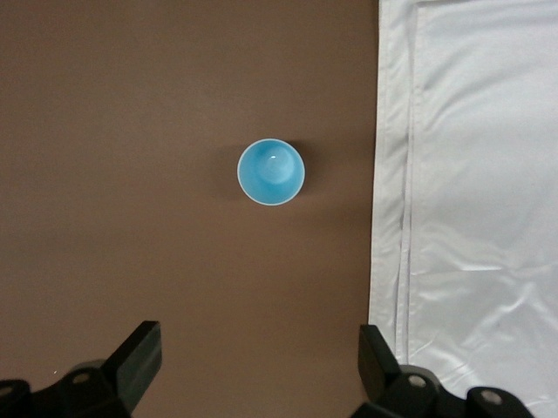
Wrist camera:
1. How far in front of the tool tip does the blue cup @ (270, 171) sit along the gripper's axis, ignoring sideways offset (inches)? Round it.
12
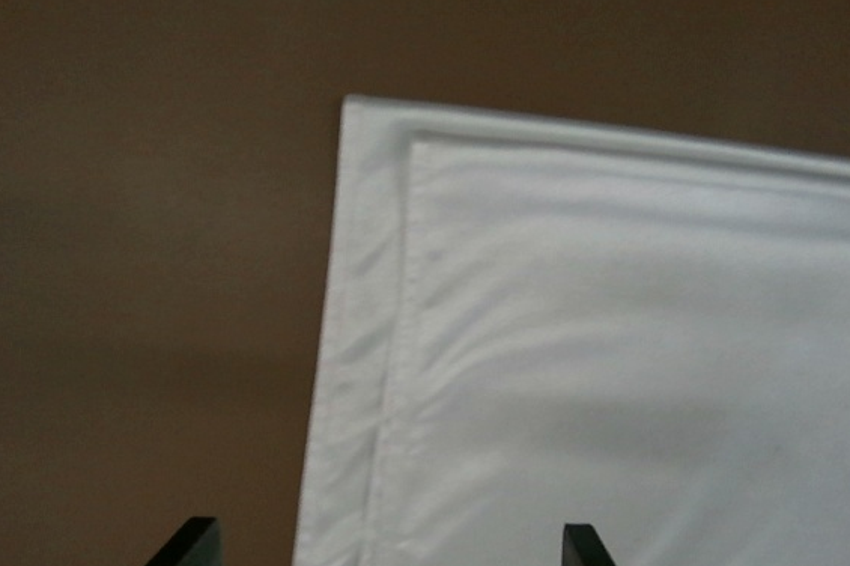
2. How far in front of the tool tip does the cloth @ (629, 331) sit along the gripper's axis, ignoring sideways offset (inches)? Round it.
7
